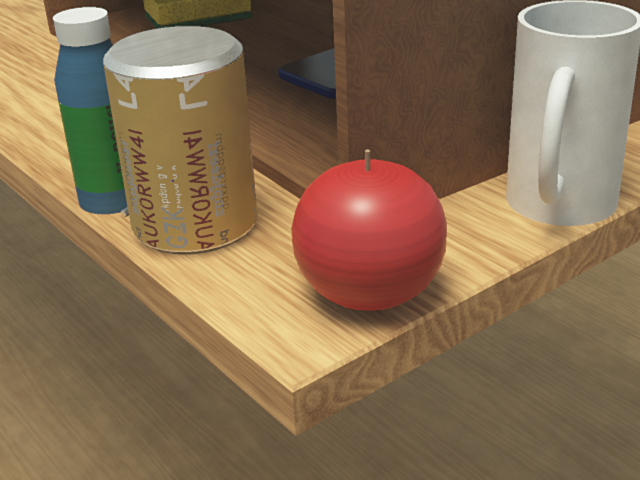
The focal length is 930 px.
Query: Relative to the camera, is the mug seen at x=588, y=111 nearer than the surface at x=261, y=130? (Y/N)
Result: Y
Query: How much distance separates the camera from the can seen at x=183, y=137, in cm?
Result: 47.9 cm
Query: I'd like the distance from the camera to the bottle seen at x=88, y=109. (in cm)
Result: 52.9 cm
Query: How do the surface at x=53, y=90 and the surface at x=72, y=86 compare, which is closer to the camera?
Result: The surface at x=72, y=86
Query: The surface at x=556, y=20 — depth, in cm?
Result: 53.0 cm
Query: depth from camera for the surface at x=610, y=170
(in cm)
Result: 51.7 cm
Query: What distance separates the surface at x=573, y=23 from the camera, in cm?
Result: 53.1 cm
